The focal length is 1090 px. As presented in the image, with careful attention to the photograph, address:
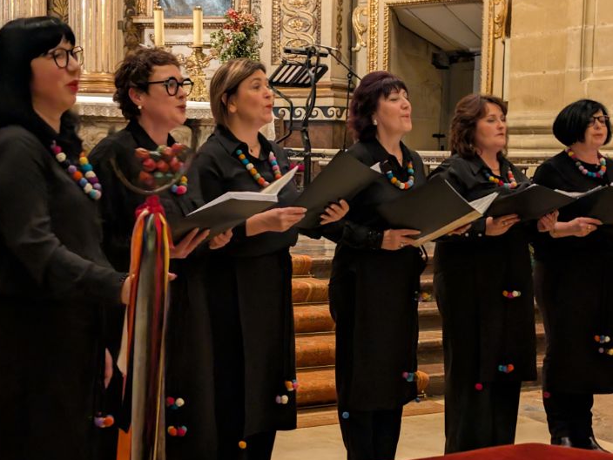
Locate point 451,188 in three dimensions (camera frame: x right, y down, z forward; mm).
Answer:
(447, -128, 3350)

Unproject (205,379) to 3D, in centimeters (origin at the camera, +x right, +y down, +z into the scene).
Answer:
(-31, 46, 332)

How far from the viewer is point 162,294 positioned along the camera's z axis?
245 centimetres

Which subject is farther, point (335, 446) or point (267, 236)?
point (335, 446)

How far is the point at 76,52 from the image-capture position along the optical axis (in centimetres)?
269

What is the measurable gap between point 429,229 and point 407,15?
8.03 meters

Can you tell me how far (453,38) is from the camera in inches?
465

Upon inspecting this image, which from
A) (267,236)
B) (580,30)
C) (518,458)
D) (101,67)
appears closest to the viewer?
(518,458)

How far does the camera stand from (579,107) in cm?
442

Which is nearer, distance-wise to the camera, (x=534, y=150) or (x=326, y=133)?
(x=534, y=150)

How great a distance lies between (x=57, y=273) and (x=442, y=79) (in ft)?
33.5

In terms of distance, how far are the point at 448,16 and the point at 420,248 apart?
7904 millimetres

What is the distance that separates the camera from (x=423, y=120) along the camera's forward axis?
39.3 feet

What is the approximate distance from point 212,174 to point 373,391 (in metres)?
0.95

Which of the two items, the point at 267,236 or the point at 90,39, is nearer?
the point at 267,236

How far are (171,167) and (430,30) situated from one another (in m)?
9.55

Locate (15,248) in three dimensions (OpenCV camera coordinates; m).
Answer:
(-0.65, 0.04, 2.42)

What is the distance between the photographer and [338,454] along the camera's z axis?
463cm

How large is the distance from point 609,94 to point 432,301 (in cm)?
231

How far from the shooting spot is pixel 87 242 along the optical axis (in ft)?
8.47

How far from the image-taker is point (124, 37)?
1213 centimetres

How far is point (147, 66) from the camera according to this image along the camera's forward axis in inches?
127

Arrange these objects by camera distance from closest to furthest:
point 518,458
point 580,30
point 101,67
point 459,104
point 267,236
point 518,458
point 267,236
point 459,104
point 580,30
point 101,67
